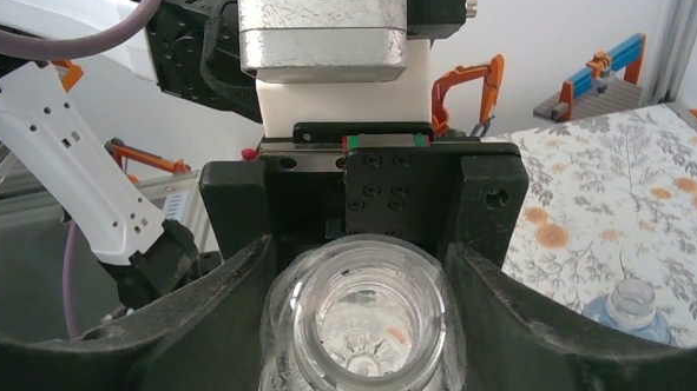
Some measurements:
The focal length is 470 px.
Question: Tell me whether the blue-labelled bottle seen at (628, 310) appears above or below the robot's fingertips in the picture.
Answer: Below.

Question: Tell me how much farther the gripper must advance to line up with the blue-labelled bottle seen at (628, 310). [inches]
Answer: 2.7 inches.

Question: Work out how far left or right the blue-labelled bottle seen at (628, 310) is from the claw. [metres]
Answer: Right 0.192 metres.

